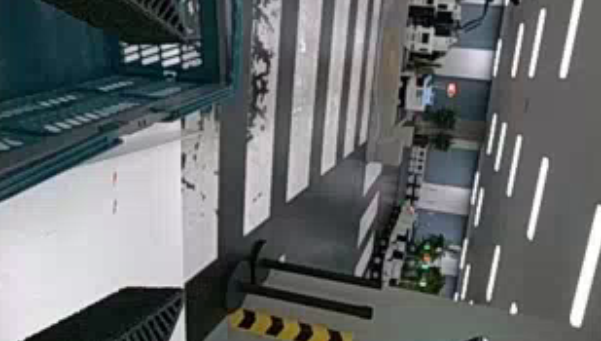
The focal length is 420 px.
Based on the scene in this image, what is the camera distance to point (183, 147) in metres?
2.001

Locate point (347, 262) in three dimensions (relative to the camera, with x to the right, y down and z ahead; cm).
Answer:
(71.5, 137.4, 631.8)

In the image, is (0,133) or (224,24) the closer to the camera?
(0,133)

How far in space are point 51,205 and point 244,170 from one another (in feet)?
7.084

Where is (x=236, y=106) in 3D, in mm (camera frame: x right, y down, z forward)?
(-350, -360, 2403)

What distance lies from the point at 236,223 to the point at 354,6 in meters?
3.058

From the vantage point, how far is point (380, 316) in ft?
9.161

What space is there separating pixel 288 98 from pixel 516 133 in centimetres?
679.0

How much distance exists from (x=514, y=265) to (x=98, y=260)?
7318 millimetres

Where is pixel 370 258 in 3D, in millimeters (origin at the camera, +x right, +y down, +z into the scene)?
(1494, 1848, 8824)

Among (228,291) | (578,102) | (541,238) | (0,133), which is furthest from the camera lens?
(541,238)

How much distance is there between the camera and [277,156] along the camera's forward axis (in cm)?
308.9

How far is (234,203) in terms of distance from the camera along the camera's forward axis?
8.433 feet

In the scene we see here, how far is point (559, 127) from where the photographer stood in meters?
5.388

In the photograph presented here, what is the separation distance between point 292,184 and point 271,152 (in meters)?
0.589

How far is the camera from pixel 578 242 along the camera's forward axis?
4097 mm

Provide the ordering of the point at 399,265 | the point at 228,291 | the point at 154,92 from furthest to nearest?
1. the point at 399,265
2. the point at 228,291
3. the point at 154,92

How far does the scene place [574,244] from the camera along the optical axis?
4173mm

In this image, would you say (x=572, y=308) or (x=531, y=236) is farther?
(x=531, y=236)

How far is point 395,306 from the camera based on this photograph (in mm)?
2923

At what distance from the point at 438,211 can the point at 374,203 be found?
628.0 centimetres

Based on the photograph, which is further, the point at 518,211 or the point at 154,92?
the point at 518,211

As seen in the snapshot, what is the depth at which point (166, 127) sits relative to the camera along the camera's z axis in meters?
0.613
